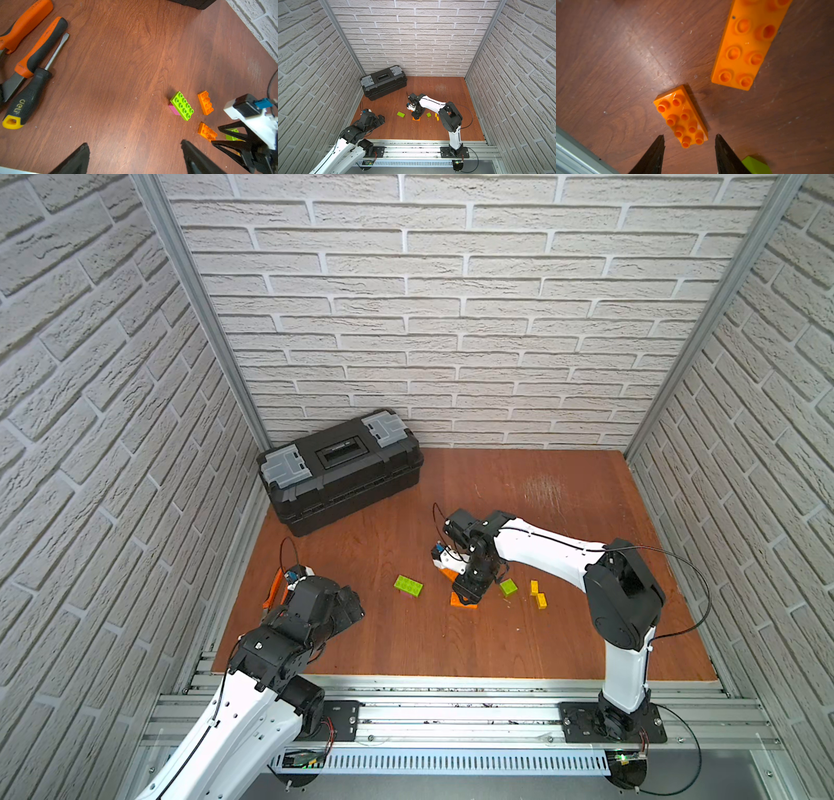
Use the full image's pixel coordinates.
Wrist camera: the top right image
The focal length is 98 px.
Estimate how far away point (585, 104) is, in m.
0.116
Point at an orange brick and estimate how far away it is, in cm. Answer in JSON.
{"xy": [680, 116], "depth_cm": 9.1}
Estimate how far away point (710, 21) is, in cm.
7.1
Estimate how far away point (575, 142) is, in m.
0.164
